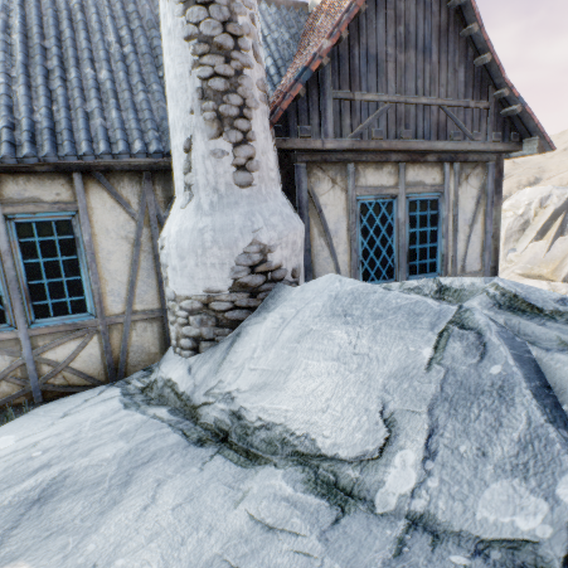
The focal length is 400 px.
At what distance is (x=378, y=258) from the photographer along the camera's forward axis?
6.01 m

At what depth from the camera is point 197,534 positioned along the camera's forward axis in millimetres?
2389

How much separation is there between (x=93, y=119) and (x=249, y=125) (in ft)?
6.49

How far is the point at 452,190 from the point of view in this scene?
6387 millimetres

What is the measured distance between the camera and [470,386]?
8.22 feet

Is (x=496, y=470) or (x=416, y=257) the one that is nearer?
(x=496, y=470)

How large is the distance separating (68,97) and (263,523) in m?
5.18

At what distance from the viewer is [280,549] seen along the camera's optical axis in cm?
215

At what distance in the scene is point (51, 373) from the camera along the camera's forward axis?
16.7ft

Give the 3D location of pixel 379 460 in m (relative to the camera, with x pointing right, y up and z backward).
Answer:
(0.61, -1.12, -2.47)

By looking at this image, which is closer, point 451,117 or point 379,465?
point 379,465

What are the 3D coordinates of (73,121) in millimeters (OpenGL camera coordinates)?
(-2421, 1860, -4861)

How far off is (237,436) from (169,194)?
11.1ft

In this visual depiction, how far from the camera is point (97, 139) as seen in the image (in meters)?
4.77

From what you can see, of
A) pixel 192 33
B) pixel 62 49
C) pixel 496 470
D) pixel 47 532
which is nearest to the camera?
pixel 496 470

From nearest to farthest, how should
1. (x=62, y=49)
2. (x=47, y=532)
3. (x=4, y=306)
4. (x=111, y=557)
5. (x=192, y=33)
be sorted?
(x=111, y=557) → (x=47, y=532) → (x=192, y=33) → (x=4, y=306) → (x=62, y=49)

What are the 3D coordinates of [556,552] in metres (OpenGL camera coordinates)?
(1.28, -1.27, -1.79)

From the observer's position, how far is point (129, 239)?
5.27 metres

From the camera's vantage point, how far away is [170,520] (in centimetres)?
252

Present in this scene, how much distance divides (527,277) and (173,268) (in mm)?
29373

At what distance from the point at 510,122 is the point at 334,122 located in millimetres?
3177

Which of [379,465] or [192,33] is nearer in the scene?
[379,465]

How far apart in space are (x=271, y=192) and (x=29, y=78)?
128 inches
